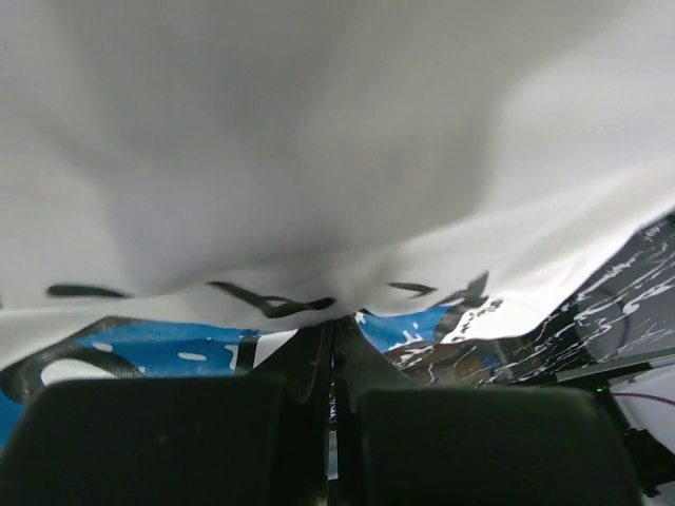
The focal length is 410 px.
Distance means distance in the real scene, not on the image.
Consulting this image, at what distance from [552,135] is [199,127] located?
0.337 feet

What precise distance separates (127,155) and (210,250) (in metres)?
0.033

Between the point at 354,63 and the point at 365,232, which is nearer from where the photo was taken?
the point at 354,63

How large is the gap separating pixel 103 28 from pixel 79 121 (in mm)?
22

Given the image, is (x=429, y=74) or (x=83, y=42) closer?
(x=83, y=42)

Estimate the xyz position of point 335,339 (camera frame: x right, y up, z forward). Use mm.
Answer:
(-1, -22, 110)

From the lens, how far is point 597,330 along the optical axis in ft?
1.086

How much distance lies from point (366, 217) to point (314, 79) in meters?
0.045

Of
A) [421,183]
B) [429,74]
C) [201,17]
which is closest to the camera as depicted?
[201,17]

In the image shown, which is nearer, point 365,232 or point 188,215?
point 188,215

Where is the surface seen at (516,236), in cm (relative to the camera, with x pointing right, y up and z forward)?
(6.8, 0.8, 15.7)

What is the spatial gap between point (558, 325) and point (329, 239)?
0.763ft

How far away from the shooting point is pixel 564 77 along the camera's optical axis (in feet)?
0.371

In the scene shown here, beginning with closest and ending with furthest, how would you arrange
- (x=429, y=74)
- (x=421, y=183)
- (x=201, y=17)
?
1. (x=201, y=17)
2. (x=429, y=74)
3. (x=421, y=183)

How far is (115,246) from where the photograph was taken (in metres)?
0.111

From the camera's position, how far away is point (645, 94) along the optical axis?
118mm

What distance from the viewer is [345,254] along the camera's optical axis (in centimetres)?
13.3

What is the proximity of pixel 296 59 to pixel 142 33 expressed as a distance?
3.2 centimetres

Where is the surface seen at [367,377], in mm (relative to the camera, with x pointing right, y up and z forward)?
(6, -24, 81)

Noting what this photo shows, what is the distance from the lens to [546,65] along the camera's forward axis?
0.360 feet

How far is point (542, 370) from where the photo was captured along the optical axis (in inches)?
16.65

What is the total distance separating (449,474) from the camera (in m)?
0.032

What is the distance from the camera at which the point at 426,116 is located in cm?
11.3
